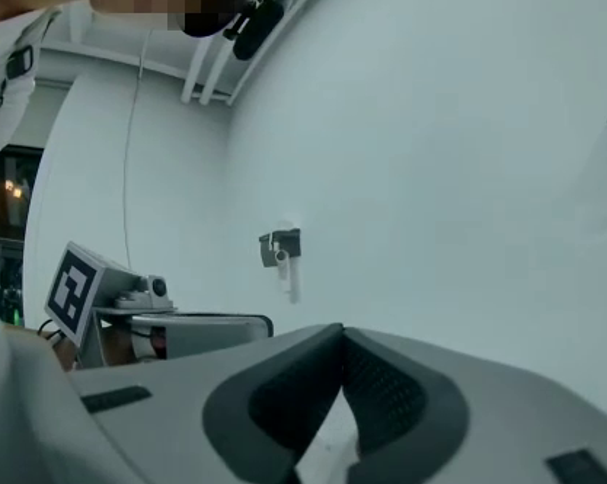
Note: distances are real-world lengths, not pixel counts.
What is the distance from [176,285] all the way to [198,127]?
4.616 feet

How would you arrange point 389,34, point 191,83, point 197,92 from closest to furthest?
point 389,34, point 191,83, point 197,92

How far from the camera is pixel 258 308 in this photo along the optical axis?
1200mm

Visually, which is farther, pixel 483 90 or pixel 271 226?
pixel 271 226

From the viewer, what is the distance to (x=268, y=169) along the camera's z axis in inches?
45.44

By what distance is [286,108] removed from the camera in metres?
1.04

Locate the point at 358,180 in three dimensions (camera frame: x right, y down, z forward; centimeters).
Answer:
(16.4, -18.4, 62.4)

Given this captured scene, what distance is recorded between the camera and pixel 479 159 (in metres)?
0.34

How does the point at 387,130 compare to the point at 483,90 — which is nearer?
the point at 483,90

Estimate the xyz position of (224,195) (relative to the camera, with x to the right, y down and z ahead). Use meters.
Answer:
(-0.690, -0.392, 1.866)

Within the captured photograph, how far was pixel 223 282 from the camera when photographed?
1.78 m

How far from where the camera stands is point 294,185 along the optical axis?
3.036 feet

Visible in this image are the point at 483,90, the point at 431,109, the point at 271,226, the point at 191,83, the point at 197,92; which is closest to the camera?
the point at 483,90

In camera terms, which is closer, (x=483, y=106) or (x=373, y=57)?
(x=483, y=106)

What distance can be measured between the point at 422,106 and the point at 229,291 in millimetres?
1629

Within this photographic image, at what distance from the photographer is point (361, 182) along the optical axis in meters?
0.61

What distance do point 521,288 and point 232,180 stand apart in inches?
71.84

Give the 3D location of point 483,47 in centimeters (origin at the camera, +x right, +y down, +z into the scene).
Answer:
(40.3, -45.1, 27.9)

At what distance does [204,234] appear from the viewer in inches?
69.90

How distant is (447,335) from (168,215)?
1.90 m

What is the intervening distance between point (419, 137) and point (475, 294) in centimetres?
38.9

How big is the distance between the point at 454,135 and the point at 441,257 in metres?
0.28

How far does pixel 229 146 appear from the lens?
1904 mm
